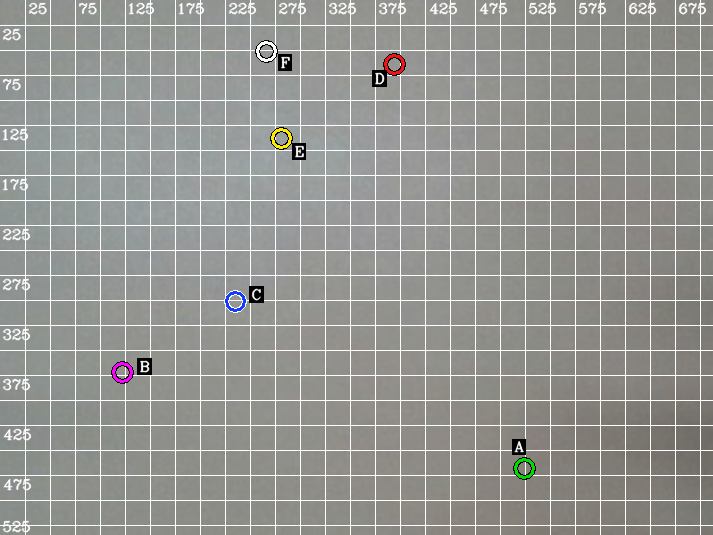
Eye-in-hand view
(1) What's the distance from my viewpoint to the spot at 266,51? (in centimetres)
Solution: Close to 60.9 cm.
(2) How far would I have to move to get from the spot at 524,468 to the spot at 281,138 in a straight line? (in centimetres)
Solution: Looks like 28.9 cm.
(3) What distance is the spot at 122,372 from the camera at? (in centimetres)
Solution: It's 64.2 cm away.
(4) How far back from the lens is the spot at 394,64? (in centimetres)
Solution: About 59.1 cm from the camera.
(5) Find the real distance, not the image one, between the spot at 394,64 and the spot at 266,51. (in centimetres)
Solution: Roughly 9.0 cm.
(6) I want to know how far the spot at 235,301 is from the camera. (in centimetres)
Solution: Roughly 62.2 cm from the viewpoint.
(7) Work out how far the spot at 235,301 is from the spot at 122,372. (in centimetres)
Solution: Close to 10.1 cm.
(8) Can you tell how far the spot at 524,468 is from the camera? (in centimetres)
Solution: Approximately 58.4 cm.
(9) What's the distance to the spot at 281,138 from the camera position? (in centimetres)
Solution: Roughly 61.0 cm from the viewpoint.
